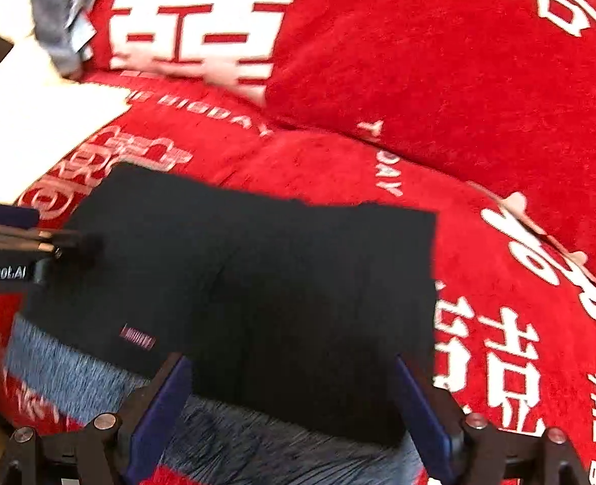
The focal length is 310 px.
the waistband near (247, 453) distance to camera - 13 centimeters
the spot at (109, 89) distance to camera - 42 centimeters
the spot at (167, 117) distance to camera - 41 centimeters
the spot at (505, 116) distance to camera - 35 centimeters
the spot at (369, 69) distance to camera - 39 centimeters
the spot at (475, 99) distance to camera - 35 centimeters
